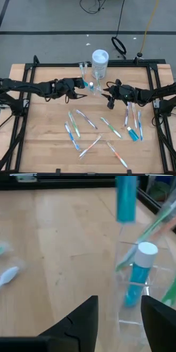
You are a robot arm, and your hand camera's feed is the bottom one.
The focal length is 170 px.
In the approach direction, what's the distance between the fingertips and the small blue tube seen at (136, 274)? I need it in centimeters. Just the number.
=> 10.5
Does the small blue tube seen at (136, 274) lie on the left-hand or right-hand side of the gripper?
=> right
